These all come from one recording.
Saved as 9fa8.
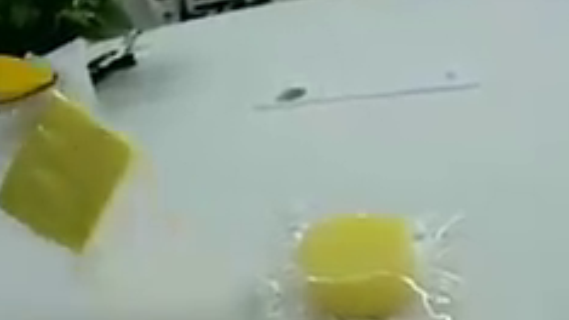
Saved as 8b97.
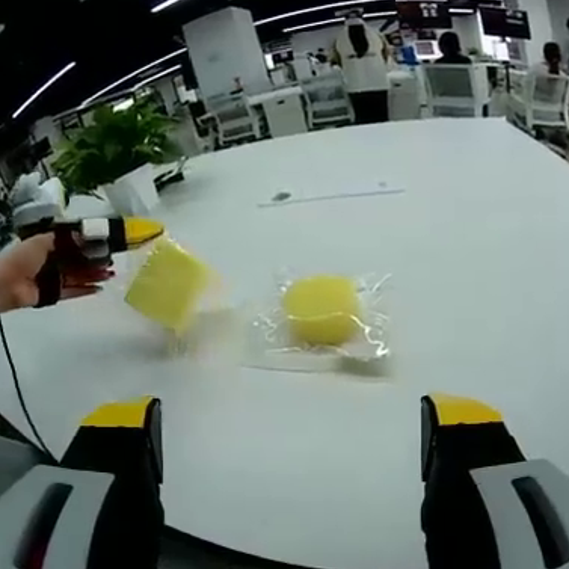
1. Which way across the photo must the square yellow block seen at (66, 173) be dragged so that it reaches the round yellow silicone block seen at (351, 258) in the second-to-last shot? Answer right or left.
right
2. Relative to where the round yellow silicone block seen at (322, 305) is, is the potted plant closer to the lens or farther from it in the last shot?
farther
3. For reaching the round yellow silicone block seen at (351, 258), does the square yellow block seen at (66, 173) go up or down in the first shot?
down
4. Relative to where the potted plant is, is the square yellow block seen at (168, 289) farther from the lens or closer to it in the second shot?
closer
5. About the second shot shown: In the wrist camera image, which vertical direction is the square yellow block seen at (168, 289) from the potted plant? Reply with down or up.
down
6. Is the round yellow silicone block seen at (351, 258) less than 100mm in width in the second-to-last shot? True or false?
true
